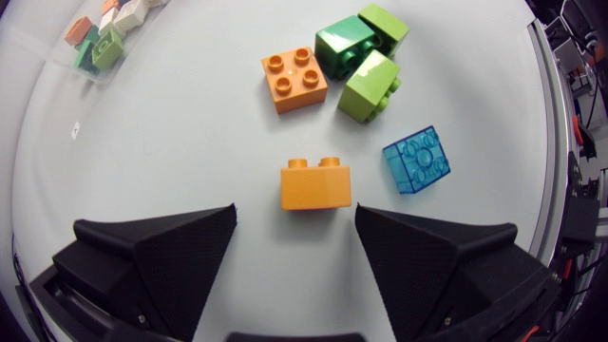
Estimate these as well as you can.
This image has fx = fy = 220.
### What's nearer the camera in this picture, the spot at (290, 45) or the spot at (327, 307)?
the spot at (327, 307)

### How far is it from the spot at (121, 216) over to the spot at (309, 86)? Use centimeters.
about 17 cm

### which of the spot at (453, 23) and the spot at (309, 86) does the camera see from farther away
the spot at (453, 23)

### Find the depth of the spot at (121, 216). Use centimeters.
about 13 cm

